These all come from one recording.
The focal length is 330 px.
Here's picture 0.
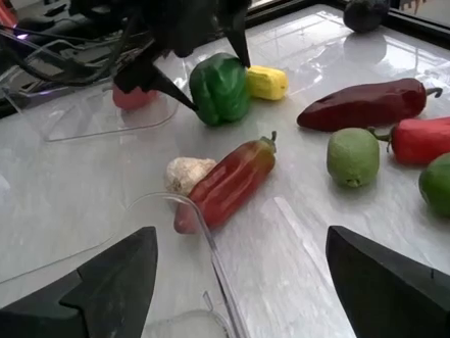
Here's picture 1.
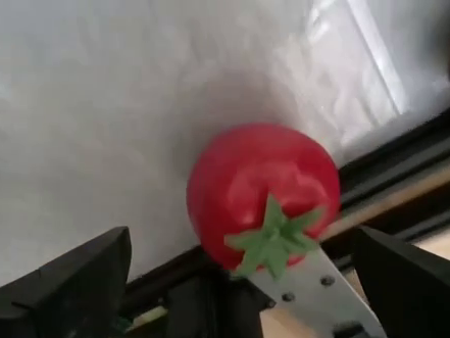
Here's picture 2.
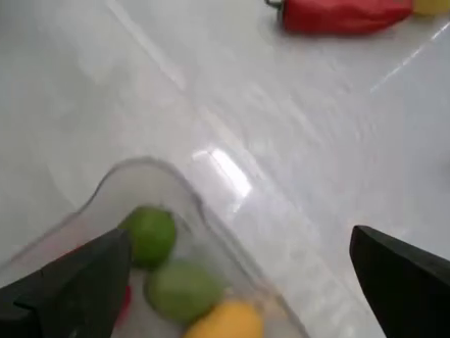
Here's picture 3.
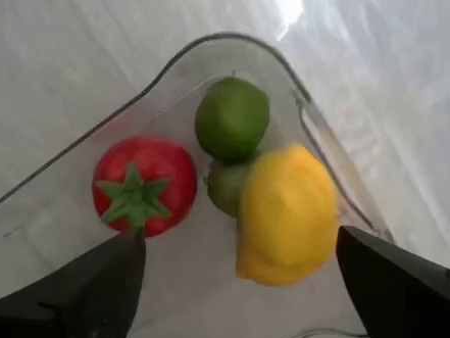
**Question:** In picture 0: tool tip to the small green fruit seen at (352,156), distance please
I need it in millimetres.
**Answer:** ~205 millimeters

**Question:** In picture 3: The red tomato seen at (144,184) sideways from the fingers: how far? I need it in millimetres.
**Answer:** left 49 millimeters

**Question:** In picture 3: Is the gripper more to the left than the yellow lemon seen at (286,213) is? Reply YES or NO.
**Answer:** YES

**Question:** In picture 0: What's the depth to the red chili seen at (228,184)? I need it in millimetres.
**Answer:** ~297 millimeters

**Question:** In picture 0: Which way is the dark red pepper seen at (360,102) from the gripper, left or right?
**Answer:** right

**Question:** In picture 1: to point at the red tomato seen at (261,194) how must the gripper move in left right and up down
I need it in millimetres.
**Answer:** right 9 millimeters, up 6 millimeters

